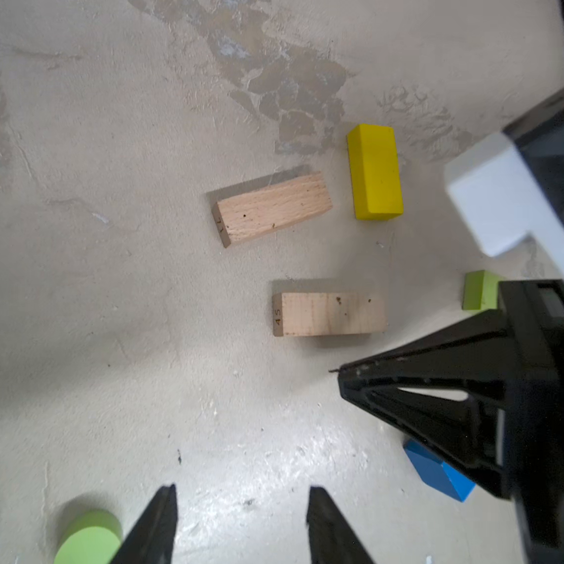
Relative to the gripper, the yellow block @ <371, 142> is on the right.
Looking through the wrist camera, the vertical separation between the gripper's forward line and the yellow block @ <371, 142> is seven centimetres up.
Only counting the approach direction, the yellow block @ <371, 142> is forward of the fingertip plane by nineteen centimetres.
